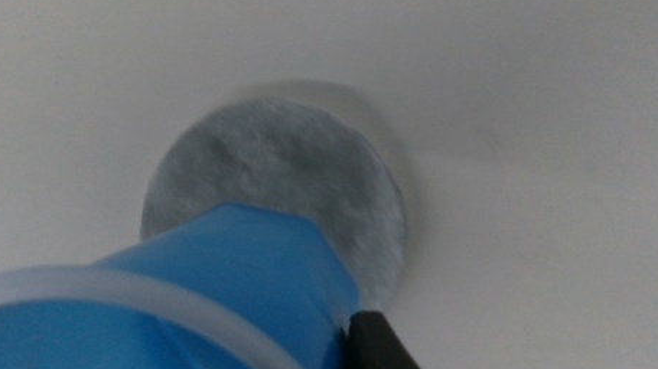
Query: In this picture, how far from the camera is the spot at pixel (485, 356), in cm? Number only.
Result: 21.6
Query: How far from the camera would you say the spot at pixel (231, 48) is, in cm? Number only.
Result: 22.7
Query: What depth does the camera see the spot at pixel (80, 130) at, in cm? Number only.
Result: 23.1
Query: Please give distance of the spot at pixel (512, 2) from the spot at pixel (380, 64). Give it in cm. Number only.
Result: 4.7
